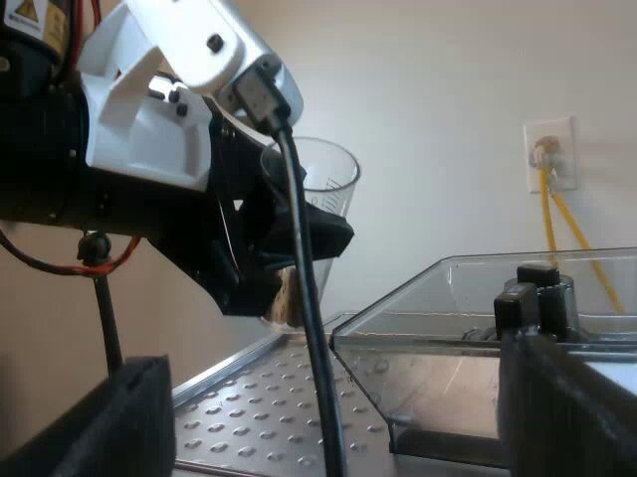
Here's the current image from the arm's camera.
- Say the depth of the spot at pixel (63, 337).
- 166.9cm
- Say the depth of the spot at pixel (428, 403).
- 25.2cm
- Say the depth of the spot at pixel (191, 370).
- 148.9cm
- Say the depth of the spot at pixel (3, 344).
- 180.7cm
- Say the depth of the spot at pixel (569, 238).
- 103.3cm
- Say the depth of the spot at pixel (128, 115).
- 23.3cm
